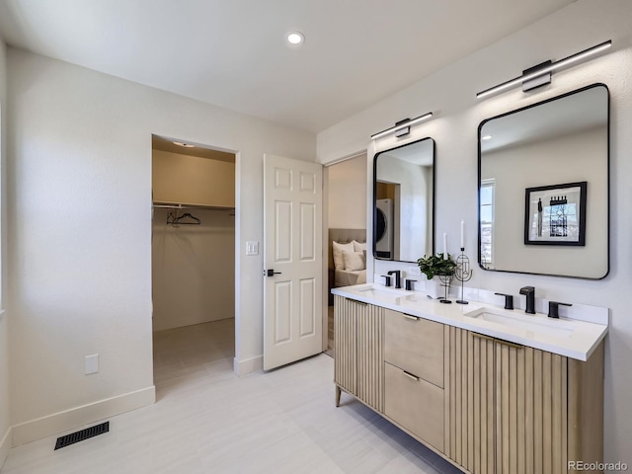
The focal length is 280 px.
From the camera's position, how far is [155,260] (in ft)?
12.7

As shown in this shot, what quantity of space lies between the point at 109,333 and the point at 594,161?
321 cm

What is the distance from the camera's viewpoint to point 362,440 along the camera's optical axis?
1798 millimetres

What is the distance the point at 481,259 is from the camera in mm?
1794

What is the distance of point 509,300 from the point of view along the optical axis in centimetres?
163

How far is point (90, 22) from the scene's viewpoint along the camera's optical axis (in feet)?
5.09

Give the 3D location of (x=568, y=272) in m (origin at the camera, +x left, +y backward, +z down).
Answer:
(-1.34, -1.47, 0.19)

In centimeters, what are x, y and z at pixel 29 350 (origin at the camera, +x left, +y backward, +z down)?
(187, -181, 74)

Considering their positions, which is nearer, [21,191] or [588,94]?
[588,94]

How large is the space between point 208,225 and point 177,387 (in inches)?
96.4

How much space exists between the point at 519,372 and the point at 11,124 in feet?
10.3

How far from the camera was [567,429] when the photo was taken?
1.08 meters

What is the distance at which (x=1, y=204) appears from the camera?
1.68 meters

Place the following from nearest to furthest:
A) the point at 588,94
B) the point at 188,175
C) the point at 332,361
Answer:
1. the point at 588,94
2. the point at 332,361
3. the point at 188,175

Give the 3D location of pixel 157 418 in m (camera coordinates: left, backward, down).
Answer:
(1.16, -2.02, 1.32)

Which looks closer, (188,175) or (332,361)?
(332,361)

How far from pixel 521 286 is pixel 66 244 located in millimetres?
2969

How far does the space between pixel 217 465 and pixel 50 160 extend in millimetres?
2218

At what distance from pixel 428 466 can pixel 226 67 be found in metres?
2.86

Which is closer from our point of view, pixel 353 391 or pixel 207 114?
pixel 353 391

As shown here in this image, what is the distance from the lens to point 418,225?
2.21 metres

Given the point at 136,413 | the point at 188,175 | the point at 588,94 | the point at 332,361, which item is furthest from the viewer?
the point at 188,175

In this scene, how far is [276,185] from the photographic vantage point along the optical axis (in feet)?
9.11
